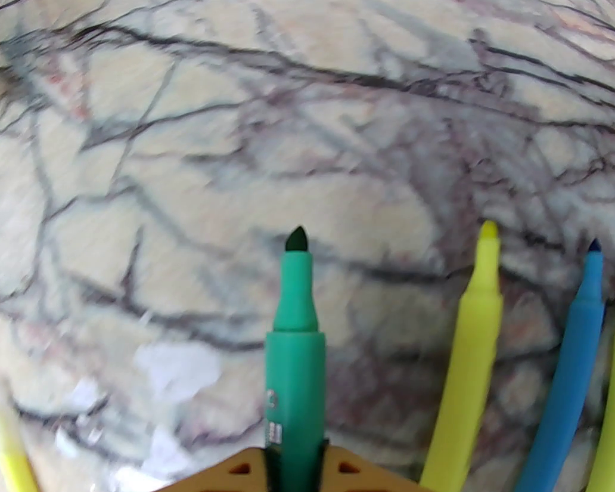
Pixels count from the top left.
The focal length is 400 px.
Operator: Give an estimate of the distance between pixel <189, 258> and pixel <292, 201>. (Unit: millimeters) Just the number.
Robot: 46
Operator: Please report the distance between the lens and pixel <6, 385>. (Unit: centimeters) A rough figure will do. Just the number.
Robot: 15
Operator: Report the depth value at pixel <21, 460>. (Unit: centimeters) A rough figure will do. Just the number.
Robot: 13
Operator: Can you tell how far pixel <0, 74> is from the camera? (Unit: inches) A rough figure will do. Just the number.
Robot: 9
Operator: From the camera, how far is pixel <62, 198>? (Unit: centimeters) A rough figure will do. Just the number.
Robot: 17
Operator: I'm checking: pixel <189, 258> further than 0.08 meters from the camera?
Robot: yes
